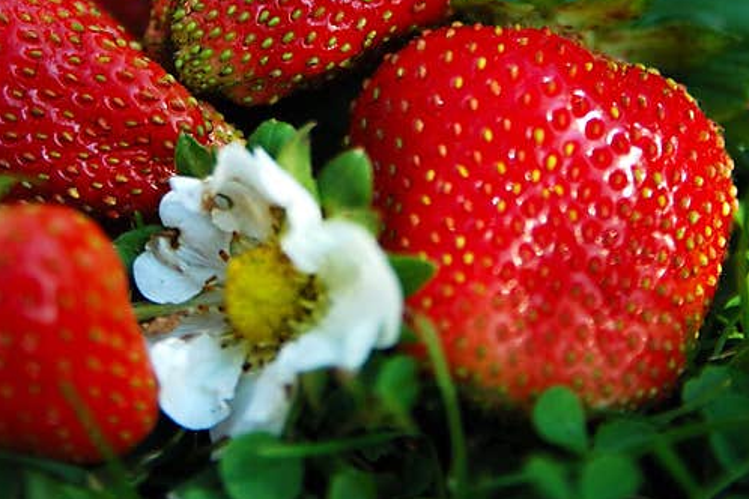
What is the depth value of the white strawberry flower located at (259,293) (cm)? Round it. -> 18 centimetres
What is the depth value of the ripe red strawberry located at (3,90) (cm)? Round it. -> 19 centimetres
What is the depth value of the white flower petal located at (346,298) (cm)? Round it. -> 17 centimetres
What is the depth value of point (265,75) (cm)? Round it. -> 19 centimetres
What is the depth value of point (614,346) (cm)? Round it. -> 18 centimetres
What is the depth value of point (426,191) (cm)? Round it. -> 18 centimetres
